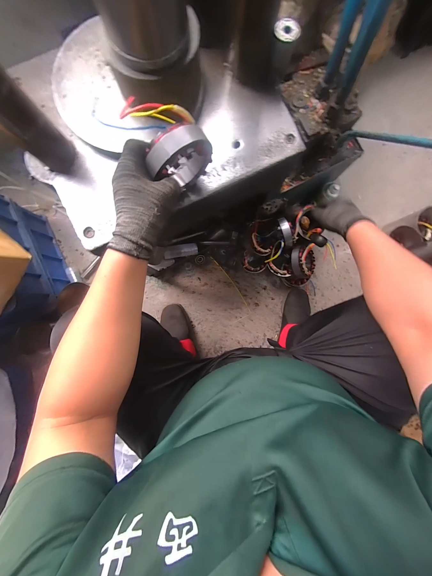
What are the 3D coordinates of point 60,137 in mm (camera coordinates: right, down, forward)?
(-266, -257, 360)

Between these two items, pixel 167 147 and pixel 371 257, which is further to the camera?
pixel 371 257

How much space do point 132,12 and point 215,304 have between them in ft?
2.303

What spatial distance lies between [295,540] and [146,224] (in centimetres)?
33.1

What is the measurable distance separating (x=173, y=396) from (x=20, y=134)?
0.492 m

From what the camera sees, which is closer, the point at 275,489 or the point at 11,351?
the point at 275,489

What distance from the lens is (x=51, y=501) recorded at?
0.635 ft

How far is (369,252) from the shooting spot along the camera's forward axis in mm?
378

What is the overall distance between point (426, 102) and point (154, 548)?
150.3 cm

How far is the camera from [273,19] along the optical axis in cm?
33.0

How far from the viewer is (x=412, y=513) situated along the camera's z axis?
14.5cm

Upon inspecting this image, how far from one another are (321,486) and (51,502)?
0.245m

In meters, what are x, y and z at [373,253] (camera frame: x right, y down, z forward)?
(0.275, -0.060, 0.369)

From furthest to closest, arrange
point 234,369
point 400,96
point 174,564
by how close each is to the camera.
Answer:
point 400,96, point 234,369, point 174,564

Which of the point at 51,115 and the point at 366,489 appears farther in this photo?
the point at 51,115

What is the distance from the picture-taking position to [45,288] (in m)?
0.666

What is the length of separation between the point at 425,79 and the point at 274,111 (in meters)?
1.006

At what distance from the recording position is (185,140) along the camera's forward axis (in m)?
0.284

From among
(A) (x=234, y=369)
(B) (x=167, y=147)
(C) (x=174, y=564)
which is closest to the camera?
(C) (x=174, y=564)

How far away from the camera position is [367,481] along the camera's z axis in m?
0.173

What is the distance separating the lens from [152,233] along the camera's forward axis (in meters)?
0.289

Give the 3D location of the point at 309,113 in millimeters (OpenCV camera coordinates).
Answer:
(220, -408, 494)

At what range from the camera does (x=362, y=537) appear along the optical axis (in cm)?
14.8
